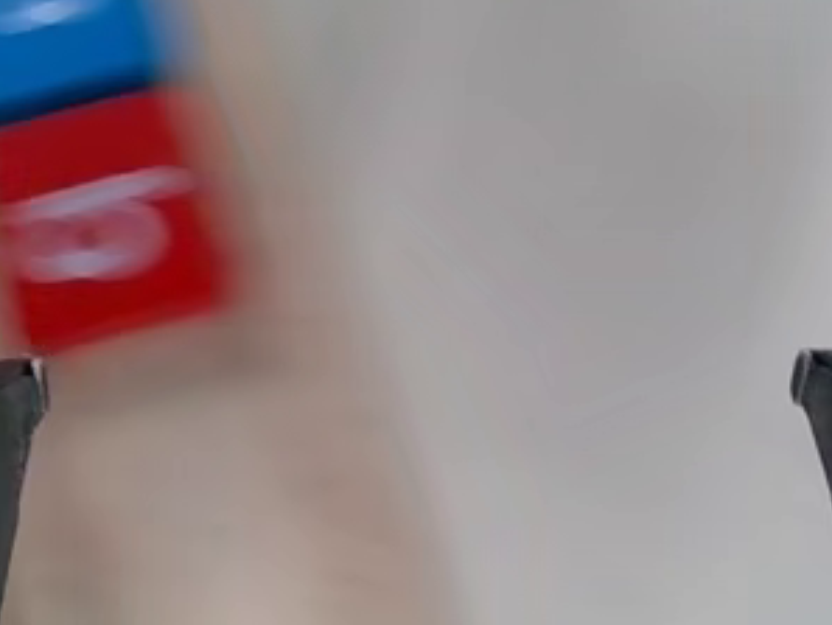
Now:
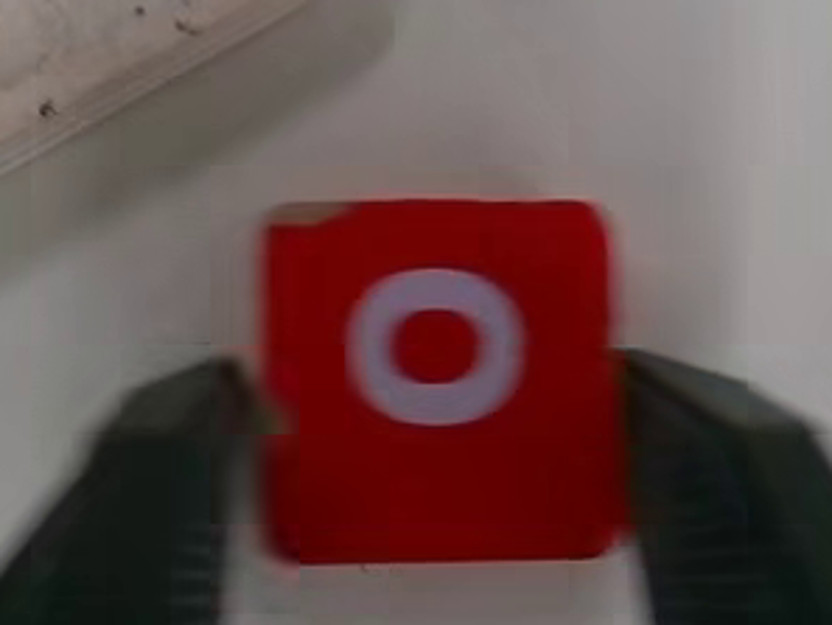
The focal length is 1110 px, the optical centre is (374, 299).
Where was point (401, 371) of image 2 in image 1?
out of view
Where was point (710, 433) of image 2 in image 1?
on the gripper
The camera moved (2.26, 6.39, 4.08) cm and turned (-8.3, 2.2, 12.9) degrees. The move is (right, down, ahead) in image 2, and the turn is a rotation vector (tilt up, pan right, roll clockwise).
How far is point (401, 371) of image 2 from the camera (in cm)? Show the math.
Match in image 1: out of view, so can't triangulate
Estimated depth: about 9.5 cm
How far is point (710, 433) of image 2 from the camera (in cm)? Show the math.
Match in image 1: it moves with the camera, so can't triangulate
Estimated depth: about 8.1 cm
